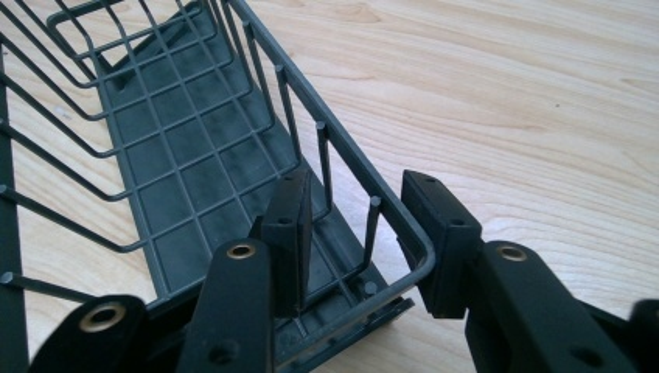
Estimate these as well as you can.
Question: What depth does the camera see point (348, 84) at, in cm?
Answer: 23.4cm

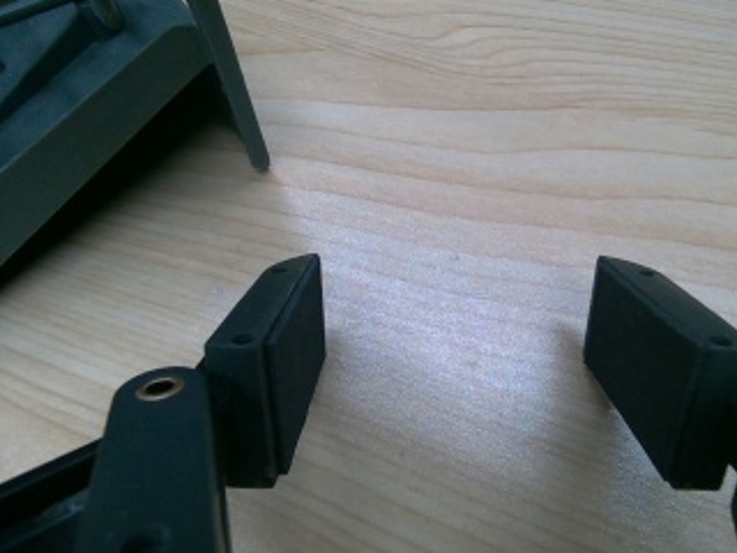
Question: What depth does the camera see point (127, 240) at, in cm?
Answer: 12.5cm

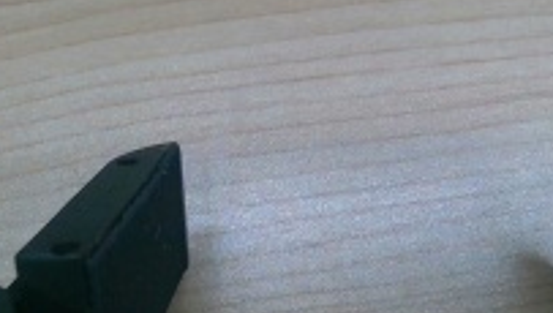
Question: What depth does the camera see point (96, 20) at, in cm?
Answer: 13.8cm

